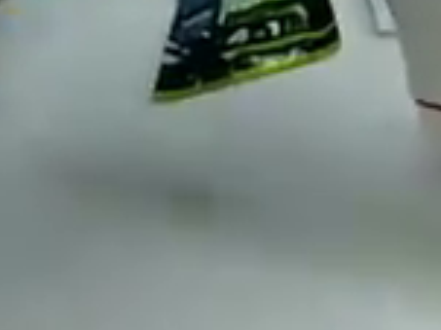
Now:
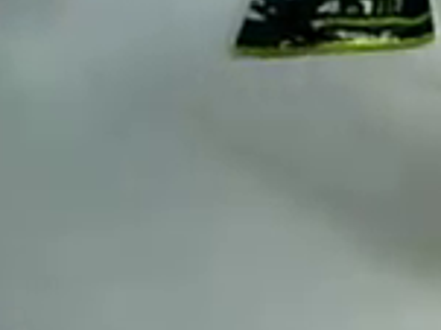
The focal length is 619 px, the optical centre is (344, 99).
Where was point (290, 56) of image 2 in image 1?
[209, 91]
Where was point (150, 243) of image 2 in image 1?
[100, 296]
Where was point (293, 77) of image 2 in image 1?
[215, 110]
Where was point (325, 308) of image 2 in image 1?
[267, 326]
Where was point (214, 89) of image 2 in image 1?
[145, 134]
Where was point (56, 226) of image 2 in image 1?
[15, 297]
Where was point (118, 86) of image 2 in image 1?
[54, 153]
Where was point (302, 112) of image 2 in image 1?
[224, 143]
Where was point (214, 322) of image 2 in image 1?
out of view
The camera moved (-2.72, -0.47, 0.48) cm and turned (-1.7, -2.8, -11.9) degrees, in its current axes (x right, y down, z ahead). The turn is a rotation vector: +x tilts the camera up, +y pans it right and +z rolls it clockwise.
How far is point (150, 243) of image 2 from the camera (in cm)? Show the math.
In image 1: (100, 296)
Lens distortion: too large to triangulate
Estimated depth ≈ 25.0 cm
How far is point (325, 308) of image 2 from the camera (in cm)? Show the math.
In image 1: (267, 326)
Lens distortion: too large to triangulate
Estimated depth ≈ 21.8 cm
